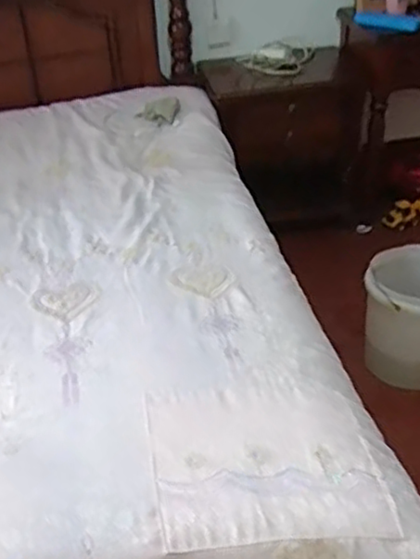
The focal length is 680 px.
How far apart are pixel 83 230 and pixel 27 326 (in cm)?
38.8

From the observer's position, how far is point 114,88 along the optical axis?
99.37 inches

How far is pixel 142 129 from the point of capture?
80.83 inches

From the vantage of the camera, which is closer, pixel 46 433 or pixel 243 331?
pixel 46 433

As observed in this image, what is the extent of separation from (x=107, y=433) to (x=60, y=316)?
1.156 feet

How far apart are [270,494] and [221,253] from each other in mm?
696

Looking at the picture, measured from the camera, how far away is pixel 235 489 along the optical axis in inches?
41.04

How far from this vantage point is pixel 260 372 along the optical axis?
1270 mm

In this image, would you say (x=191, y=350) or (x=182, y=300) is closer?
(x=191, y=350)

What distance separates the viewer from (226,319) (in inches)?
54.74

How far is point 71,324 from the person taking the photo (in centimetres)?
137.4

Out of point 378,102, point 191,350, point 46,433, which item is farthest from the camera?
point 378,102

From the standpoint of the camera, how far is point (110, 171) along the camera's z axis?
6.263 ft

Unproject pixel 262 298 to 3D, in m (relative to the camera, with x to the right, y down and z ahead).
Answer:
(0.112, 0.043, 1.469)

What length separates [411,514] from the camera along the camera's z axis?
42.12 inches

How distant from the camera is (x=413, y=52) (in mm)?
2306

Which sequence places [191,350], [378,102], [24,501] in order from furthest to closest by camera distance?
[378,102]
[191,350]
[24,501]

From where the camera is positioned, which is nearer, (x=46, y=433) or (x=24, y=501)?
(x=24, y=501)

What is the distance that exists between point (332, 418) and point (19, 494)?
540mm

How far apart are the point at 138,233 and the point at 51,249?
21.6 centimetres

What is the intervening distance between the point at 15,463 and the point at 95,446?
13.3 centimetres

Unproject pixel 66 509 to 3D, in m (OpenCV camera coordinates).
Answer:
(-0.220, 0.352, 1.013)

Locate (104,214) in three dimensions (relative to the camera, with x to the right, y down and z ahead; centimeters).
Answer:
(-27.2, -16.6, 173.9)
